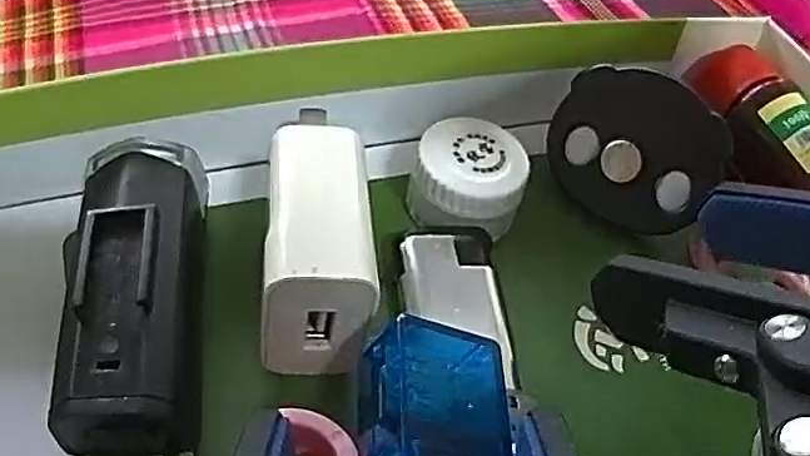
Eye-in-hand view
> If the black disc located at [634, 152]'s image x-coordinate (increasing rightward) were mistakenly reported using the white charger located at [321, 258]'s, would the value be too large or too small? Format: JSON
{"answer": "too small"}
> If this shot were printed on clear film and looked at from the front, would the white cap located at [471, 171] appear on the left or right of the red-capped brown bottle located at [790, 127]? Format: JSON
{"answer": "left"}
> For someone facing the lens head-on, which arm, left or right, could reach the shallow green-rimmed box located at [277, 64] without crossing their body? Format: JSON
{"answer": "right"}
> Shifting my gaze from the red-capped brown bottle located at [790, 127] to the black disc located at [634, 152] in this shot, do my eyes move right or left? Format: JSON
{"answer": "left"}
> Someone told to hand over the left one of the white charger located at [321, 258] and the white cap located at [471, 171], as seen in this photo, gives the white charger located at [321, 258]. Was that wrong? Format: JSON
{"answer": "no"}
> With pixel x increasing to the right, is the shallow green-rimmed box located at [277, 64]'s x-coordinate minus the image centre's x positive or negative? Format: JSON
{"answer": "negative"}
